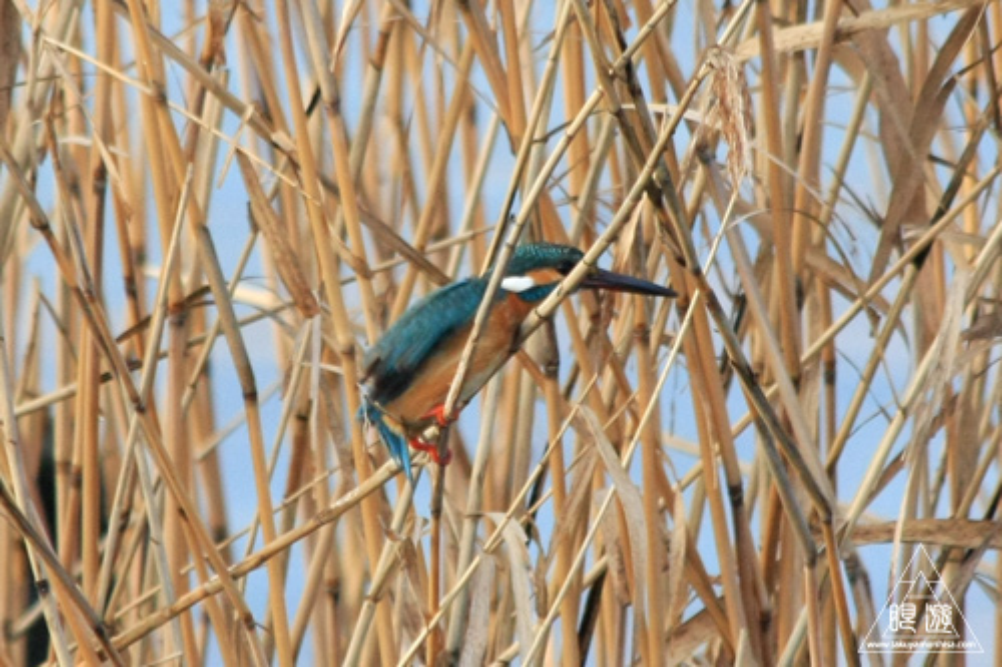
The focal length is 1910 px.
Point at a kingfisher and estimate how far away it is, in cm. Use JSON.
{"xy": [445, 335], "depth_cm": 78.5}
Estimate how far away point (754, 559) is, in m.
0.786
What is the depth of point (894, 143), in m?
0.823
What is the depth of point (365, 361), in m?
0.786
